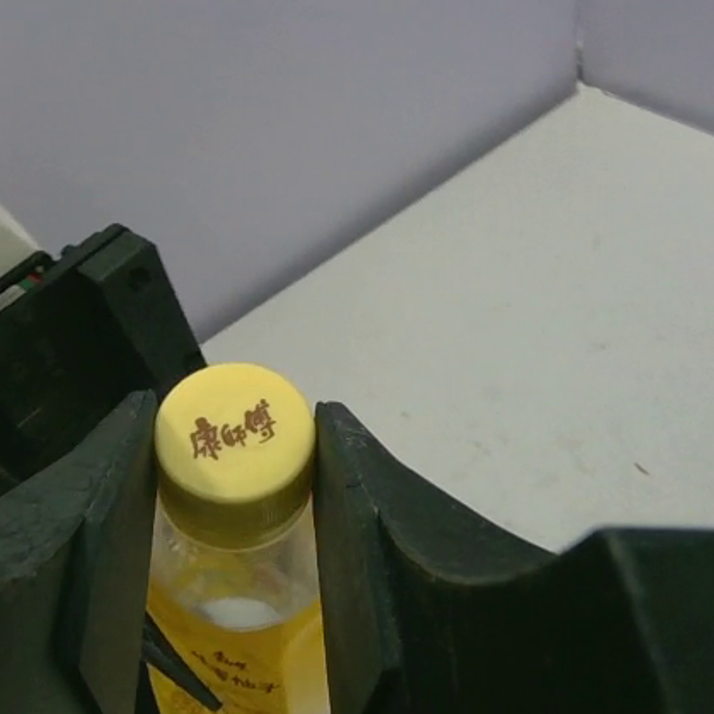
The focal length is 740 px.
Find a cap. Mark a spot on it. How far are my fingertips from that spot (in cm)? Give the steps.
Where the fingertips would meet: at (235, 410), depth ≈ 14.9 cm
Cap: at (232, 418), depth ≈ 13.1 cm
Ahead = object depth − fingertip depth = 13.1 − 14.9 = -1.8 cm
Right of the fingertips ≈ 0.0 cm
Down from the fingertips ≈ -0.1 cm
Distance = √(ahead² + right² + down²) = √((-1.8)² + 0.0² + (-0.1)²) = 1.8 cm
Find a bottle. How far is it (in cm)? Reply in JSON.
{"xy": [232, 602], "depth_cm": 15.3}
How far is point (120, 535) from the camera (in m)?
0.099
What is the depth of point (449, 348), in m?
0.704
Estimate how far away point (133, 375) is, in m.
0.233
